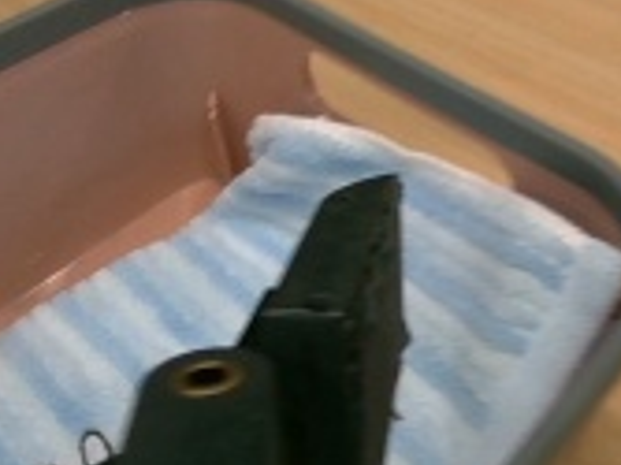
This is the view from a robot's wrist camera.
Operator: Compute the depth of pixel (102, 332) in camera coordinates. (Unit: m) Round it.
Robot: around 0.25 m
Operator: Say the depth of pixel (425, 20). (Unit: m) Round it.
Robot: around 0.38 m
Operator: Tell me the distance from the viewpoint to pixel (172, 448). (Unit: m) Round it.
Robot: around 0.06 m
Operator: Give an estimate of the distance between pixel (172, 448) and pixel (102, 332). (Unit: m) Round it.
Robot: around 0.19 m
Operator: I'd like the distance from the camera to pixel (306, 61). (Unit: m) Round it.
Robot: around 0.26 m
Operator: Tell me whether pixel (440, 411) is closer to the camera than pixel (619, 318). Reply YES or NO.
Robot: NO
Operator: Can you tell how far pixel (79, 411) is from the camera (m)? Round it.
Robot: around 0.24 m
